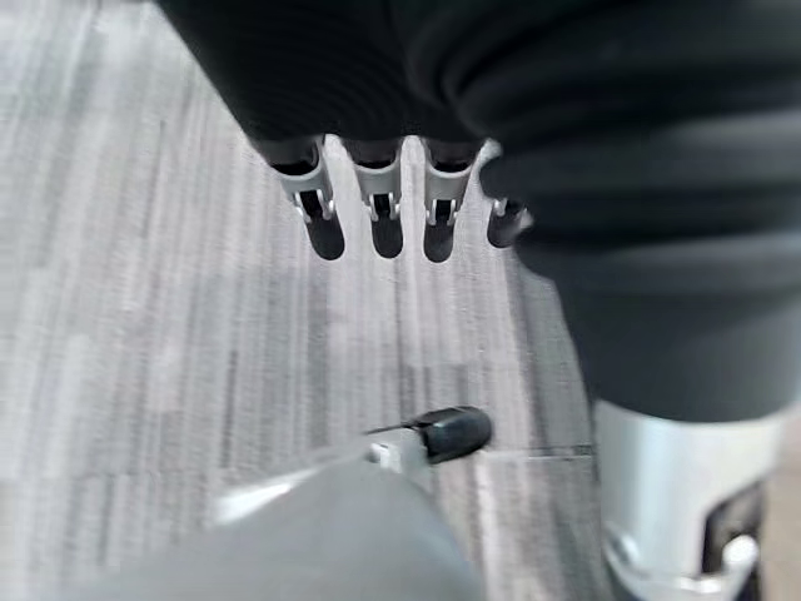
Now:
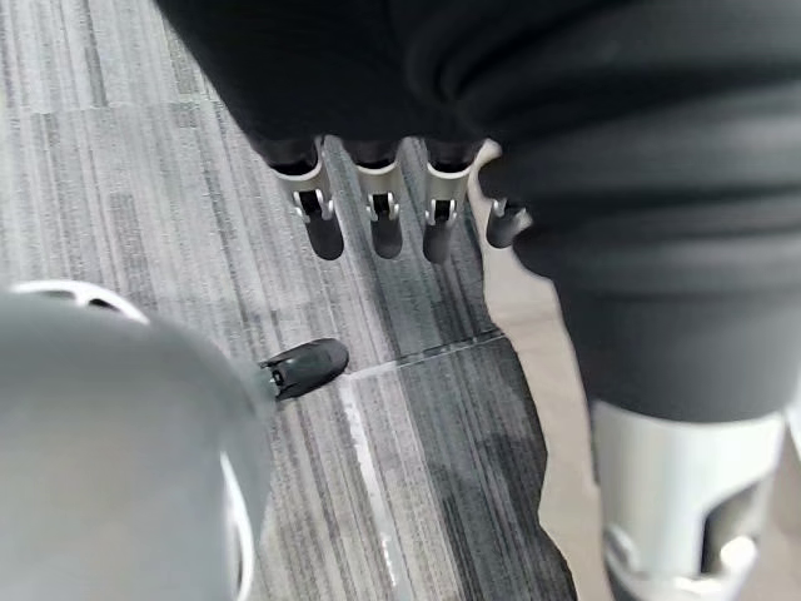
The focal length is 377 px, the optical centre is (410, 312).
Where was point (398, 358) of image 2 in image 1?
[544, 448]
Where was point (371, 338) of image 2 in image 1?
[518, 418]
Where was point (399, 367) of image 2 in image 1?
[544, 458]
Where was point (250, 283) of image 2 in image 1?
[410, 334]
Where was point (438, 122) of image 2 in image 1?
on the gripper
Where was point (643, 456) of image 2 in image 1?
on the gripper
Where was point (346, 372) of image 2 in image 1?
[485, 449]
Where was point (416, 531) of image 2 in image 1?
out of view
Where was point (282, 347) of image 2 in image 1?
[429, 406]
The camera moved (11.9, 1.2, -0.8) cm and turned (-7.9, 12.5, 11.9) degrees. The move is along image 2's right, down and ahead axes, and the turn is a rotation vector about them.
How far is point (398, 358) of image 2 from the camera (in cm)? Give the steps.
Match in image 1: (544, 448)
Lens distortion: small
Without the rotation = (544, 448) rotated by (7.9, -12.5, -11.9) degrees = (472, 367)
Shift in x = 472 − 398 = 74 px
Pixels from centre = 472 − 410 = 62 px
Depth = (focal length × move right − pixels from centre × move ahead) ÷ shift = (377 × 11.9 − 62 × (-0.8)) ÷ 74 = (4486.3 − (-49.6)) ÷ 74 = 4535.9 ÷ 74 = 61.3 cm
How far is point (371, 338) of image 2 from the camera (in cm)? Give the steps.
Match in image 1: (518, 418)
Lens distortion: small
Without the rotation = (518, 418) rotated by (7.9, -12.5, -11.9) degrees = (445, 346)
Shift in x = 445 − 371 = 74 px
Pixels from centre = 445 − 410 = 35 px
Depth = (focal length × move right − pixels from centre × move ahead) ÷ shift = (377 × 11.9 − 35 × (-0.8)) ÷ 74 = (4486.3 − (-28)) ÷ 74 = 4514.3 ÷ 74 = 61.0 cm
